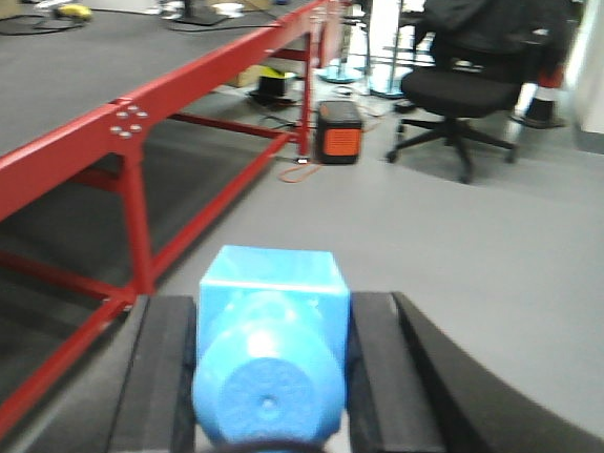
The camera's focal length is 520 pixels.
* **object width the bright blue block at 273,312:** 2.8 centimeters
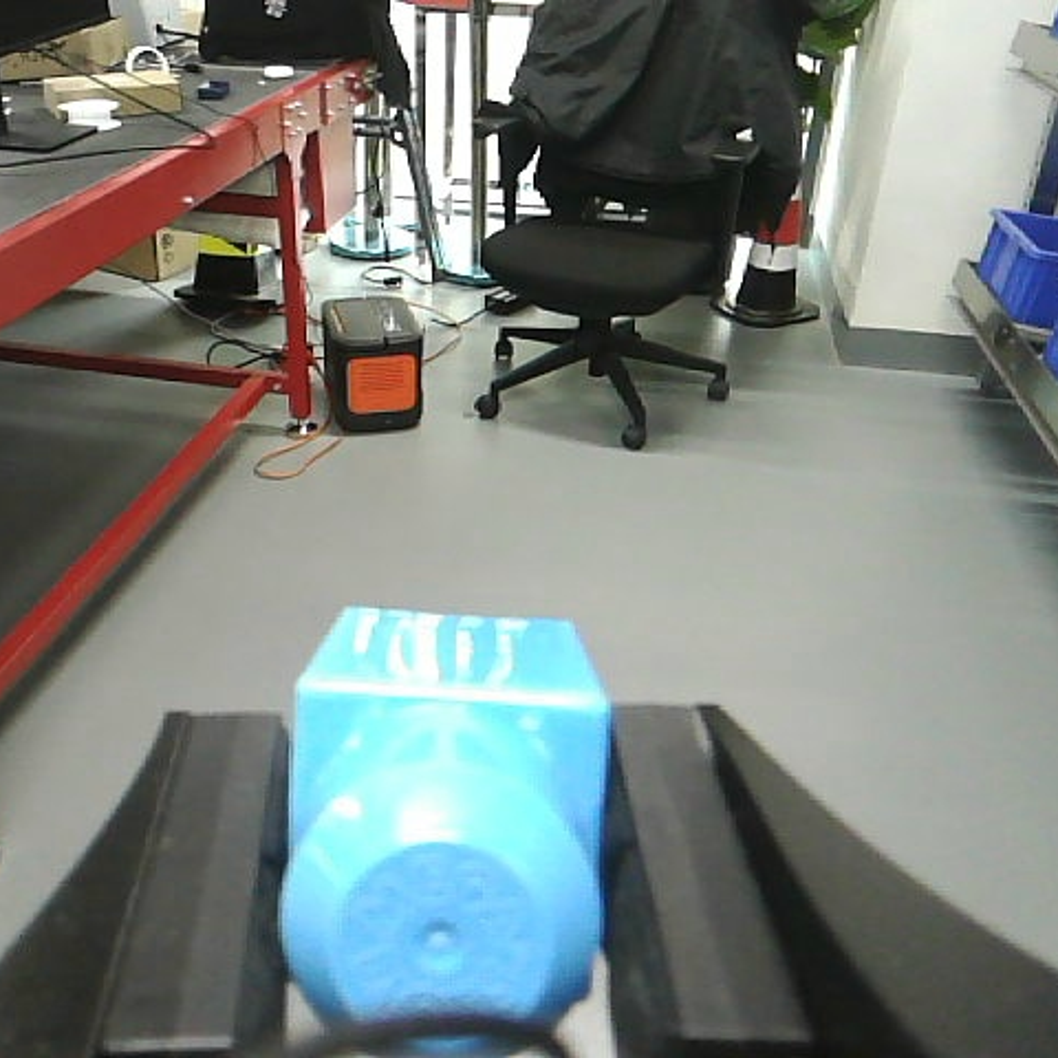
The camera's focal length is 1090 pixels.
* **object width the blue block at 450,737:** 2.7 centimeters
